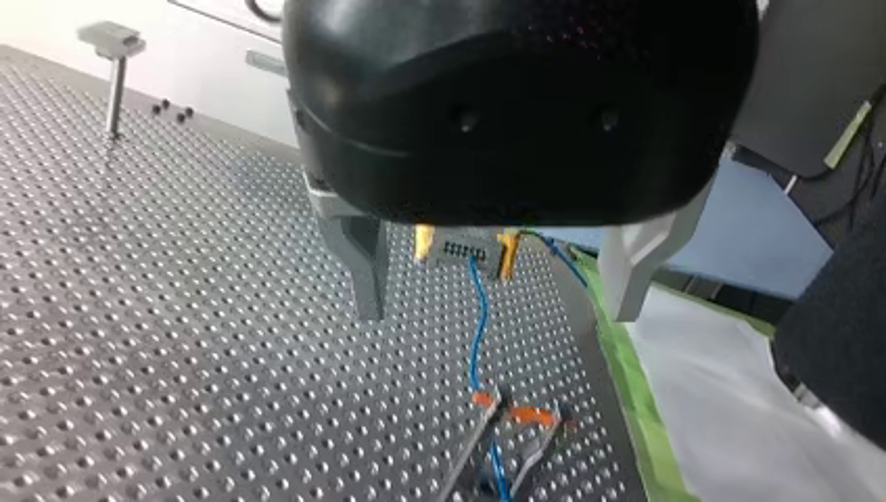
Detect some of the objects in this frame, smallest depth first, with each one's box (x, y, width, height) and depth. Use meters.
1. gray electrical connector: [424, 228, 80, 50], 0.397 m
2. gray electrical connector: [77, 21, 69, 119], 0.574 m
3. white paper sheet: [627, 289, 259, 213], 0.642 m
4. green tape: [823, 100, 48, 69], 1.208 m

